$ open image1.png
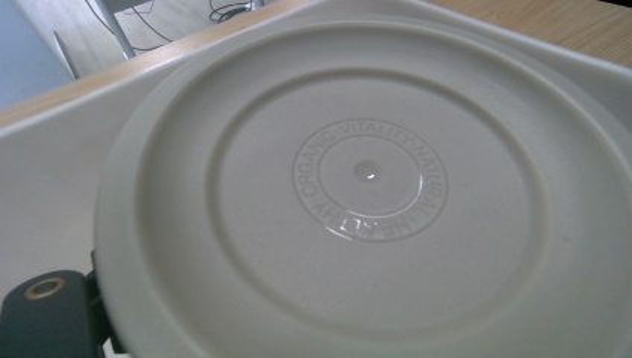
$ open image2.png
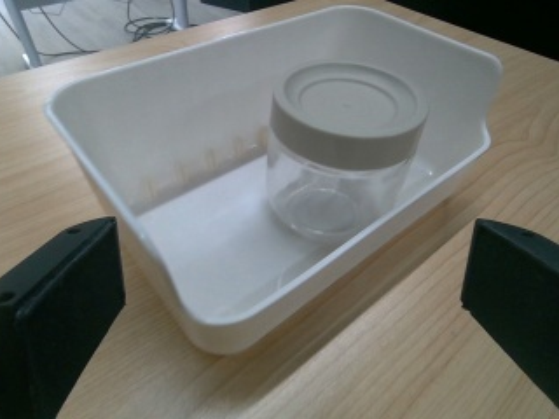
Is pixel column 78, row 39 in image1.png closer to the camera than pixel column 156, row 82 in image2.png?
No
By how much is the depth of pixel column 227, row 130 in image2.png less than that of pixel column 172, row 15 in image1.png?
1.65 m
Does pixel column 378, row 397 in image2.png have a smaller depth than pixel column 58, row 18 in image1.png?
Yes
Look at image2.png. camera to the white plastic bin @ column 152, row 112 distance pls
0.23 m
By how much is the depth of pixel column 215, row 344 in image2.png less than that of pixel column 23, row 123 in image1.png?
0.11 m
